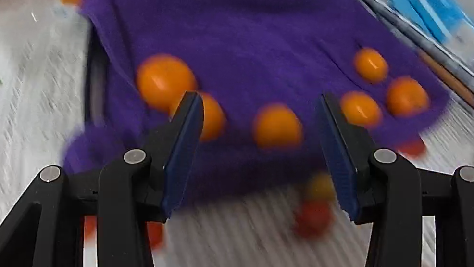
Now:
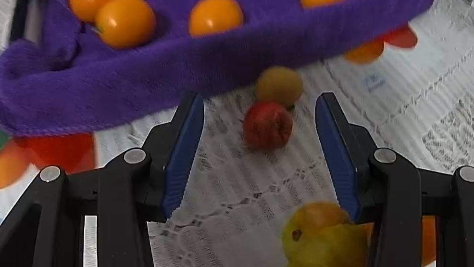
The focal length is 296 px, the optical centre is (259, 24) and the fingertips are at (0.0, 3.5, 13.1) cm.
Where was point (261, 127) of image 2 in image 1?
[303, 220]
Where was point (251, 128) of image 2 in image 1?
[296, 220]
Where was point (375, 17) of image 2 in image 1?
[399, 135]
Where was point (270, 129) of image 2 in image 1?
[310, 222]
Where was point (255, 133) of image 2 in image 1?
[299, 224]
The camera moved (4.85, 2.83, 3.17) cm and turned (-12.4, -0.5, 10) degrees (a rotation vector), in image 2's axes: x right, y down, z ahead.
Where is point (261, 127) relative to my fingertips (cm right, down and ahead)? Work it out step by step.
Match in image 1: (303, 220)
Lens distortion: too large to triangulate
Depth by eye ≈ 13.1 cm
Right of the camera = (x - centre x) × depth / focal length = (261 - 259) × 13.1 / 296 = 0.1 cm
Down from the camera = (y - centre y) × depth / focal length = (127 - 24) × 13.1 / 296 = 4.6 cm
Offset = (right, down, depth) - fingertips = (0.1, 4.6, 13.1) - (0.0, 3.5, 13.1) = (0.1, 1.1, 0.0) cm
Between the fingers? maybe
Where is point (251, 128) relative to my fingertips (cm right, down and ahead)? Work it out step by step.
Match in image 1: (296, 220)
Lens distortion: too large to triangulate
Depth by eye ≈ 13.1 cm
Right of the camera ≈ -0.4 cm
Down from the camera ≈ 4.8 cm
Offset = (right, down, depth) - fingertips = (-0.4, 4.8, 13.1) - (0.0, 3.5, 13.1) = (-0.4, 1.3, 0.0) cm
Between the fingers? maybe
